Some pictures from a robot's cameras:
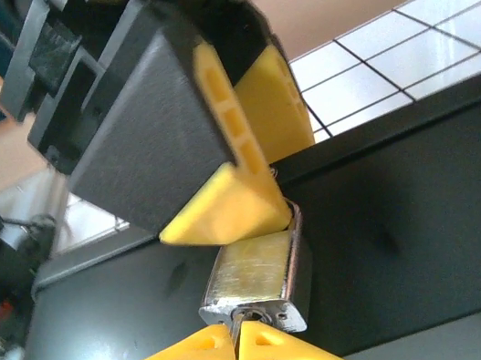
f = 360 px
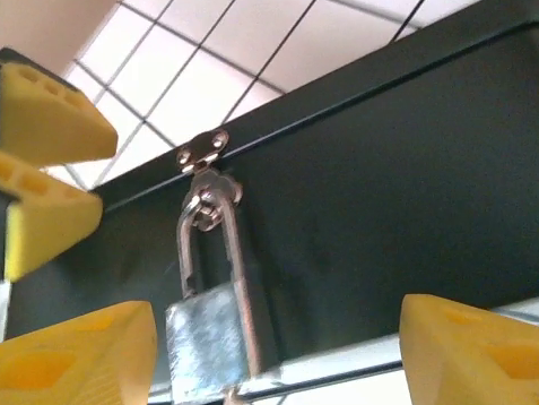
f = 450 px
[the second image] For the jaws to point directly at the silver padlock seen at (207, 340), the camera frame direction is down.
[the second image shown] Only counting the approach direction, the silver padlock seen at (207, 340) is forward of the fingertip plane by 19 mm.
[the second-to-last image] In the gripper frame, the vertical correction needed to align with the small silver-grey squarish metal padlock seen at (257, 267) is 11 mm up.
